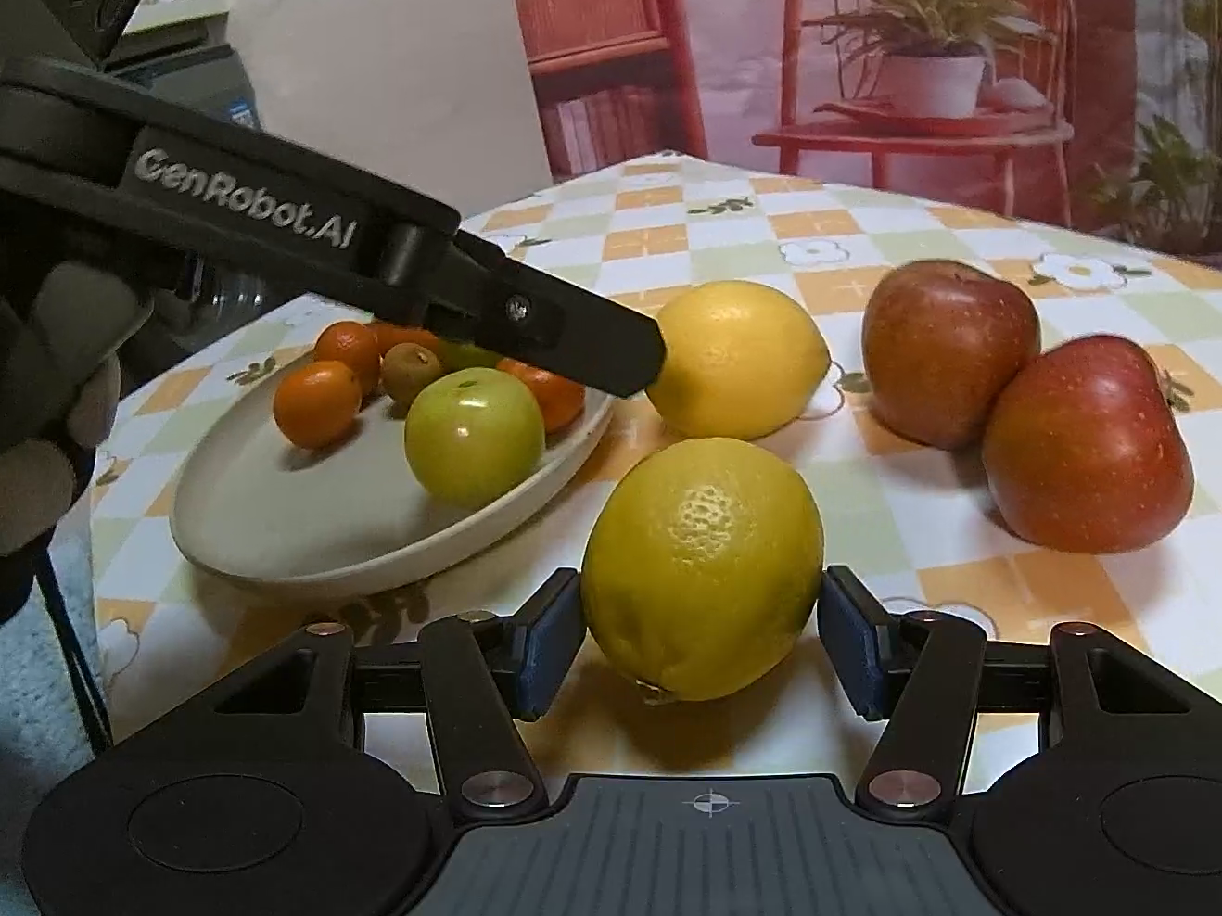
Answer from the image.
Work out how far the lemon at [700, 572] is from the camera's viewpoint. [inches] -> Maybe 4.6 in.
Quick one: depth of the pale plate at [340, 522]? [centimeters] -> Its depth is about 22.9 cm.
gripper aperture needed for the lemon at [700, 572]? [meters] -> It measures about 0.044 m.
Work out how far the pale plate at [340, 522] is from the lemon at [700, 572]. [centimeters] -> Best guess: 17.5 cm.
